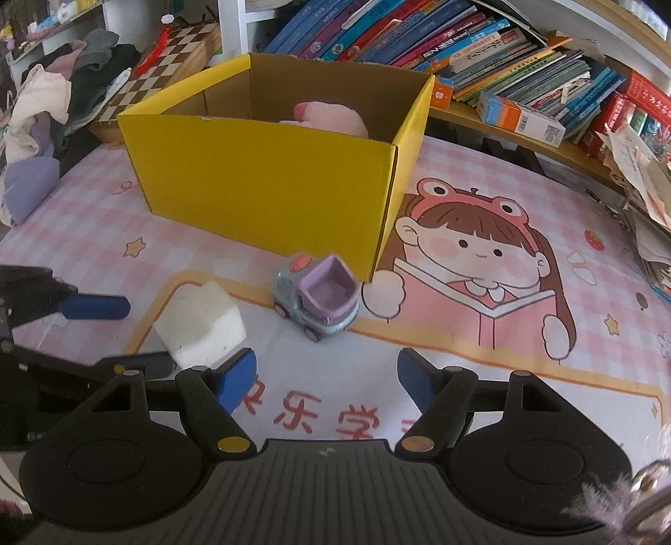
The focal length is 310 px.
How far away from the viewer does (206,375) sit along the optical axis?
0.092 metres

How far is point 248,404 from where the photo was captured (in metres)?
0.181

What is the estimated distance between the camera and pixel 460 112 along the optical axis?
0.402m

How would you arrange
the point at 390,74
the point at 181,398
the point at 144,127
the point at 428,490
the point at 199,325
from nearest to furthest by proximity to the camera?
the point at 428,490 < the point at 181,398 < the point at 199,325 < the point at 144,127 < the point at 390,74

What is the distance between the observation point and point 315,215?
0.206 meters

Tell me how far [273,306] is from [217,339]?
55 millimetres

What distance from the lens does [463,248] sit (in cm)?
27.1

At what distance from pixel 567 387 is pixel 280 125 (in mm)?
280

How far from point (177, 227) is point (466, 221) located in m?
0.288

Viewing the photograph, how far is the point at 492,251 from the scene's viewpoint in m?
0.270

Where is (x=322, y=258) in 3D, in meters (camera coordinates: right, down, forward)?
(-0.001, -0.013, 0.197)

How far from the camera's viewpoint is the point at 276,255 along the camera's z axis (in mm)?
257

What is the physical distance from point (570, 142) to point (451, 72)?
250mm

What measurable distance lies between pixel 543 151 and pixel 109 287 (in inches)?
23.10

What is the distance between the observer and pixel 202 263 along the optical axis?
0.251 m

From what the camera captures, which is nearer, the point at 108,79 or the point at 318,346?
the point at 318,346

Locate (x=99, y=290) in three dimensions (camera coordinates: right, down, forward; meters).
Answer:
(-0.204, 0.011, 0.231)

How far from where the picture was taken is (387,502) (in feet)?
0.135

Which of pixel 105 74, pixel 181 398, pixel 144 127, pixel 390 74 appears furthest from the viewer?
pixel 105 74

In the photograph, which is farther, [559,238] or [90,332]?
[559,238]

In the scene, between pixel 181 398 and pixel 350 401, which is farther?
pixel 350 401

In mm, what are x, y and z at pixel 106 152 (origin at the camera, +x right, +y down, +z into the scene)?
(-362, -209, 396)

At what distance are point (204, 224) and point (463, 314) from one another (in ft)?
0.767
